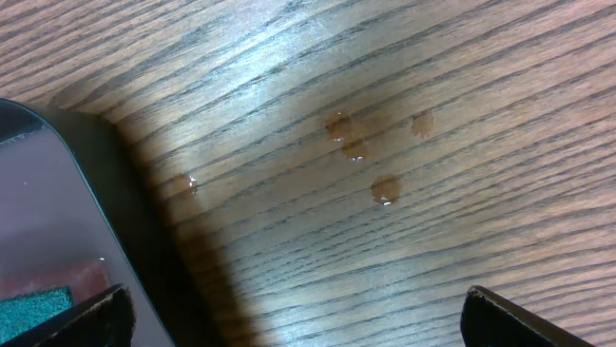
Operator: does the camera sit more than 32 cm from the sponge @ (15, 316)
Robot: no
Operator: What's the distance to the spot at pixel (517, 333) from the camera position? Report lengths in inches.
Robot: around 2.9 in
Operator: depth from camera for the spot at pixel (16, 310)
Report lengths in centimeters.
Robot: around 12.9 cm
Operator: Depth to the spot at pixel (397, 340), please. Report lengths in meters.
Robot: around 0.169 m
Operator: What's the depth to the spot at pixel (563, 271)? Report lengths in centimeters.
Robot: around 15.9 cm
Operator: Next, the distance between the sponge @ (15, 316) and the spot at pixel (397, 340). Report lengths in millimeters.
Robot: around 166 mm
